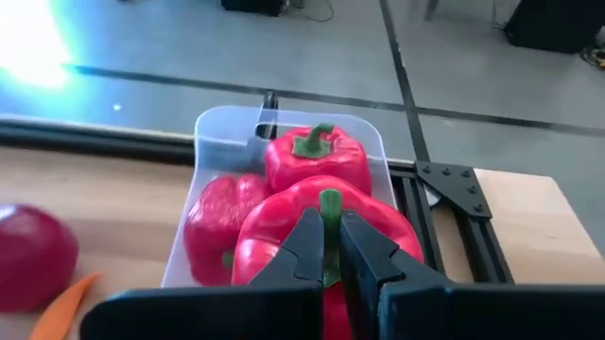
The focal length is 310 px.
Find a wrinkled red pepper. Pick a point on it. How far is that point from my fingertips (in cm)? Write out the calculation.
Where the fingertips would meet: pixel (337, 223), depth ≈ 10.9 cm
Wrinkled red pepper: pixel (232, 195), depth ≈ 20.6 cm
Forward = object depth − fingertip depth = 20.6 − 10.9 = 9.7 cm
Right of the fingertips ≈ -6.1 cm
Down from the fingertips ≈ -0.3 cm
Distance = √(forward² + right² + down²) = √(9.7² + (-6.1)² + (-0.3)²) = 11.5 cm
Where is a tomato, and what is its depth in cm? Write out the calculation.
Position in the image: (39, 244)
Edge pixels: (39, 210), (39, 308)
Apparent size = 308 − 210 = 98 px
Actual size ≈ 6.4 cm
Distance from the camera = focal length × actual size / apparent size = 310 × 6.4 / 98 = 20.2 cm
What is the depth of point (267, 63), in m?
2.010
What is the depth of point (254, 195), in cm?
20.5
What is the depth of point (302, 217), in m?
0.095
